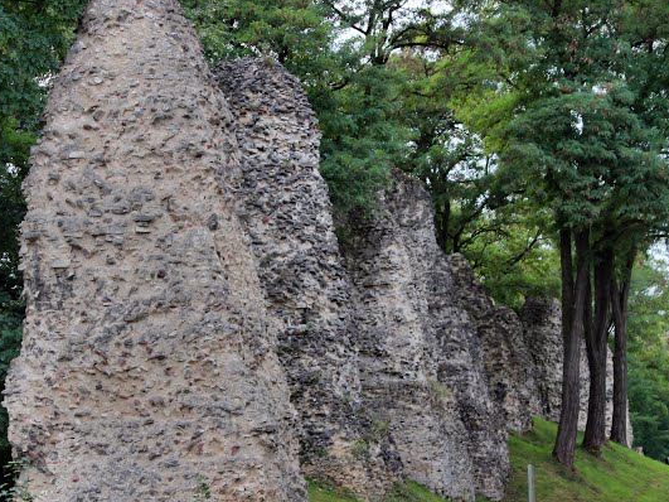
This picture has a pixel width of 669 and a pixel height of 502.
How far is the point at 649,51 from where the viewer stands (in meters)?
41.3

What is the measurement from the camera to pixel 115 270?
2293cm

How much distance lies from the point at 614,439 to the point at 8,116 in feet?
111

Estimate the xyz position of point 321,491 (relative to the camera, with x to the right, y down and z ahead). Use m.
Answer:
(-0.27, 5.17, 27.71)

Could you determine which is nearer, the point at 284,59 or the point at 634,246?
the point at 284,59

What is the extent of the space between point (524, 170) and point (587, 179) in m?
1.77

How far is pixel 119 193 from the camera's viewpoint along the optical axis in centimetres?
2342

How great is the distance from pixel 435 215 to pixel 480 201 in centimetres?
231

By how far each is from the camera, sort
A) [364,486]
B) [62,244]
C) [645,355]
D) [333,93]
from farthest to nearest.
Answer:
1. [645,355]
2. [333,93]
3. [364,486]
4. [62,244]

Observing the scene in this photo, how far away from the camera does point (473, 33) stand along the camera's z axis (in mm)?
36531

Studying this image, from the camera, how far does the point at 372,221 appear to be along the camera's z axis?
34.4 meters

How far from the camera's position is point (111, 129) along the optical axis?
942 inches

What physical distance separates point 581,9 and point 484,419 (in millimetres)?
13206

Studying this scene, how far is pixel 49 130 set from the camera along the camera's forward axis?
2407 cm

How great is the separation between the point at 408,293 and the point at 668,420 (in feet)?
142

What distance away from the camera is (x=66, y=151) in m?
23.9

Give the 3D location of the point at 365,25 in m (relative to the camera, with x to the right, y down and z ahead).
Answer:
(0.90, -6.54, 37.64)

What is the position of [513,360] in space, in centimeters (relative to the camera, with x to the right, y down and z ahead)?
(660, 404, 4816)

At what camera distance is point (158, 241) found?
23088 mm

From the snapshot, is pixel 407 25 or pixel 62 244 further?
pixel 407 25

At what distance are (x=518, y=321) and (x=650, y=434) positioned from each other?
24294 mm

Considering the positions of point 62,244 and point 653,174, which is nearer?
point 62,244

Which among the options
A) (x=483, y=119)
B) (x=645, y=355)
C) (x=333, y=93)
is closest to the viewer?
(x=333, y=93)
